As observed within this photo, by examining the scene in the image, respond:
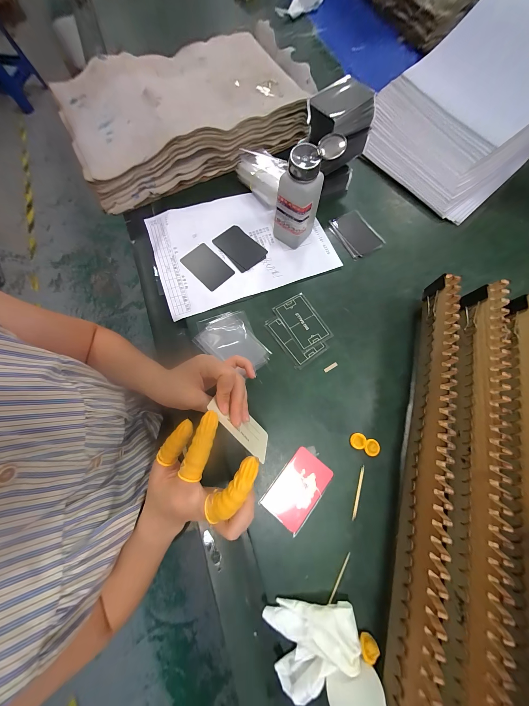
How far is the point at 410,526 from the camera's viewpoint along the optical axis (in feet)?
0.804

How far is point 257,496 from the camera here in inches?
11.15

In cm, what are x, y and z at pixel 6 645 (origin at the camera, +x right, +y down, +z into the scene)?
(-17.2, 19.5, 14.9)

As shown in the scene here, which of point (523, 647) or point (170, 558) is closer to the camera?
point (523, 647)

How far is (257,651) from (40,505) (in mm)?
285

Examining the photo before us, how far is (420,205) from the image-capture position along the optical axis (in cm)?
42.9

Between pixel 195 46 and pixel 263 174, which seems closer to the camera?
pixel 263 174

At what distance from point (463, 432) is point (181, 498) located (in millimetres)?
328

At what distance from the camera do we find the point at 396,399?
0.324 meters

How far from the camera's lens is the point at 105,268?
1284 mm

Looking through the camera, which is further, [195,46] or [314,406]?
[195,46]

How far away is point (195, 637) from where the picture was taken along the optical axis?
81.7 cm

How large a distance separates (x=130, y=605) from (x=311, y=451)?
296 mm

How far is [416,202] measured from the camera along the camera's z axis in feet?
1.412

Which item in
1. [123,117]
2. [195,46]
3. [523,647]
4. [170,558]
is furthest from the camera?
[170,558]

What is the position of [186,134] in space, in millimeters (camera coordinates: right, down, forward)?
(-126, -352, 362)

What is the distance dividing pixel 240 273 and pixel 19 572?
39.4 centimetres

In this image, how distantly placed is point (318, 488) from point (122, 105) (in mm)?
671

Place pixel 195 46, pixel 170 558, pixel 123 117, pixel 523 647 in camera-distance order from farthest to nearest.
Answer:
pixel 170 558 → pixel 195 46 → pixel 123 117 → pixel 523 647

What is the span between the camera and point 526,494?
0.241 meters

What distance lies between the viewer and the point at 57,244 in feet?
4.271

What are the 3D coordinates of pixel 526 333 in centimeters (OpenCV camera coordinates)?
(34.0, -2.6, 29.1)

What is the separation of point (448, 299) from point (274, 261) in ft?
0.848
